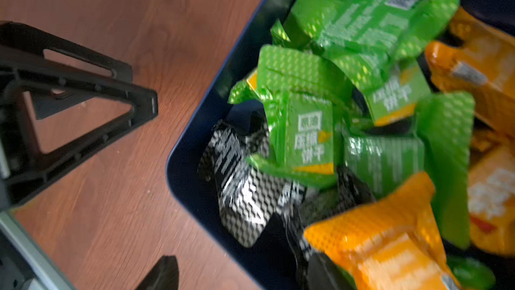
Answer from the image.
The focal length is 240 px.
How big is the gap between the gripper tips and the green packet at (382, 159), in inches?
3.6

